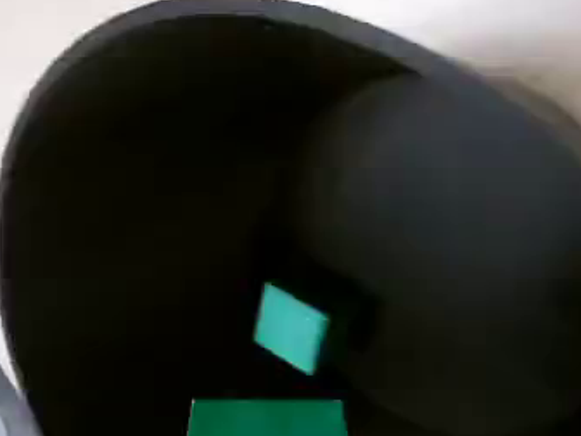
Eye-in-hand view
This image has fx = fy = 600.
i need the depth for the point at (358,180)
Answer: Close to 18.5 cm.
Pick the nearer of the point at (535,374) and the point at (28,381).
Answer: The nearer one is the point at (28,381).
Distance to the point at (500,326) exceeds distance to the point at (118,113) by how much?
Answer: About 5.7 cm.
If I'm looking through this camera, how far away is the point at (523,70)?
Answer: Close to 16.5 cm.
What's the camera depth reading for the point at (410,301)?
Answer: About 18.5 cm from the camera.
